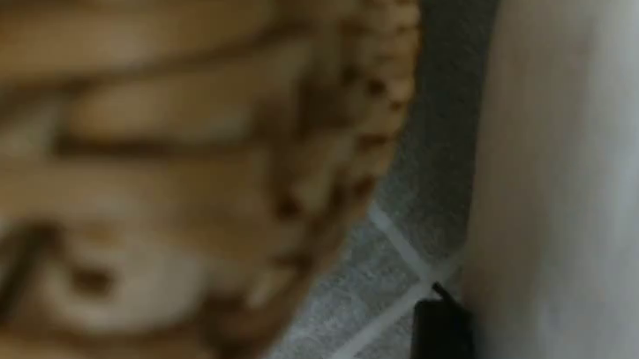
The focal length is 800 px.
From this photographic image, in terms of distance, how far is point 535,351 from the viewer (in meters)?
0.10

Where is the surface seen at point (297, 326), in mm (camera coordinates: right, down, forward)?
(-4, 29, 158)

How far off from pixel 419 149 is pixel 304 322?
42mm

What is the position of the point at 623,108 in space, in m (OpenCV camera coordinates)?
(0.036, -0.008, 0.092)

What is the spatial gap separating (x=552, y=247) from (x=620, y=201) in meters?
0.01

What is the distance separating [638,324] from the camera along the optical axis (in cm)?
9.6

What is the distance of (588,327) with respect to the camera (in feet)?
0.32

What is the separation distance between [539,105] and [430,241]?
55 mm

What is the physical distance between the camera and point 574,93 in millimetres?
95

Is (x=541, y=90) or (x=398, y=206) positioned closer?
(x=541, y=90)

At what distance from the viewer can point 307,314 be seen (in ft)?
0.52

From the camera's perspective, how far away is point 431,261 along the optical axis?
0.15m

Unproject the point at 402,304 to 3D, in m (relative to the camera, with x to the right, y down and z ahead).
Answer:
(0.016, 0.024, 0.153)

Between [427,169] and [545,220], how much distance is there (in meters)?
0.05

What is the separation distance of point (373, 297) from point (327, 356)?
15 millimetres

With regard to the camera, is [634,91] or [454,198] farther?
[454,198]

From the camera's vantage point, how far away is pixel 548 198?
0.10m

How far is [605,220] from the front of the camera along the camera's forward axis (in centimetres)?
9.5

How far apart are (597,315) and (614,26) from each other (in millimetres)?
35

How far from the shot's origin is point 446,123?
14.4 cm
